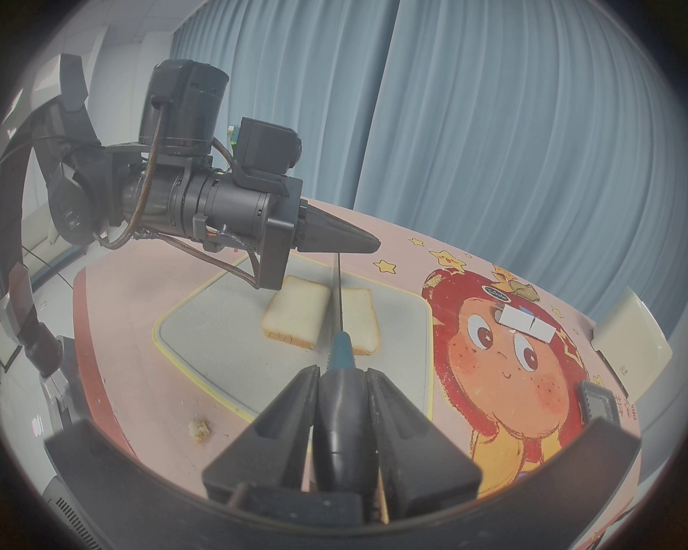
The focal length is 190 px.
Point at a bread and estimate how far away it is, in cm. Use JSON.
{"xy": [295, 315], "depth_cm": 16.5}
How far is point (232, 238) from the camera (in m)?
0.108
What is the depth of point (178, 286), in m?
0.178
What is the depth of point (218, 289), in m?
0.186
